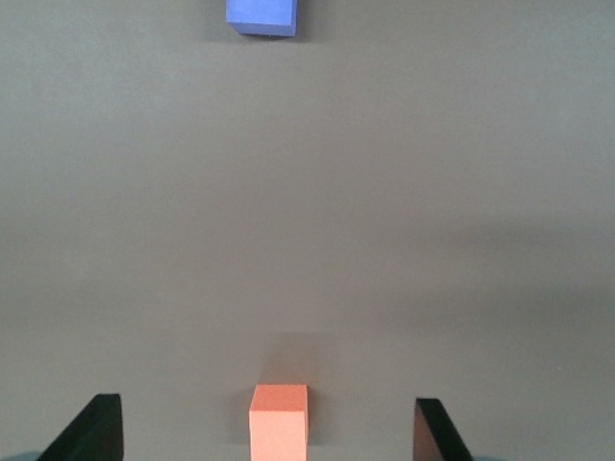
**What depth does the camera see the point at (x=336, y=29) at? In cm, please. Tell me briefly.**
Its depth is about 50.3 centimeters.

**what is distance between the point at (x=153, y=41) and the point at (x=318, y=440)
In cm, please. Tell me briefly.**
Best guess: 49.3 centimeters.

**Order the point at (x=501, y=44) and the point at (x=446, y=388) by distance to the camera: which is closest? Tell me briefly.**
The closer one is the point at (x=501, y=44).

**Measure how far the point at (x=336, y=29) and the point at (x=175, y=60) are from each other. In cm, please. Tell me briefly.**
16.9 centimeters or so.

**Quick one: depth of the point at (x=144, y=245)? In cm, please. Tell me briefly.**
Maybe 55.8 centimeters.

